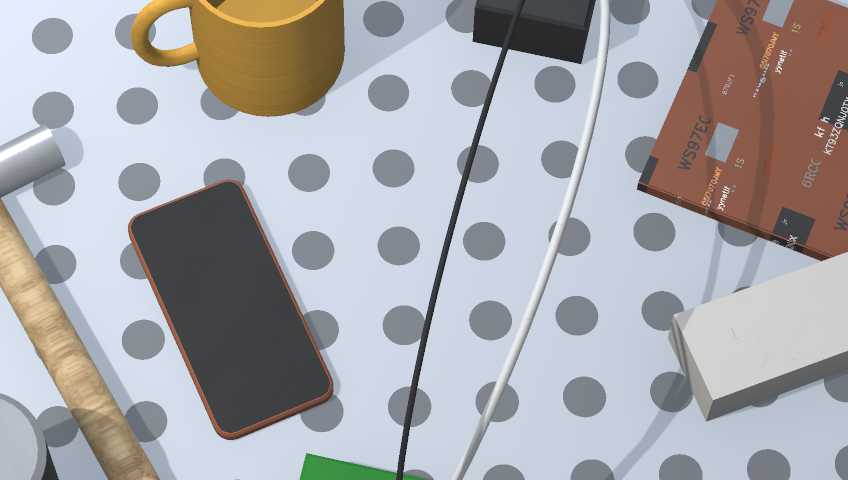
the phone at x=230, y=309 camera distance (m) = 1.5
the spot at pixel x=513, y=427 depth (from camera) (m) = 1.5
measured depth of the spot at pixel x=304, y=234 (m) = 1.6
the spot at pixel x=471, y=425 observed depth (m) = 1.5
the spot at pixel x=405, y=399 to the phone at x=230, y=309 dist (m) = 0.1
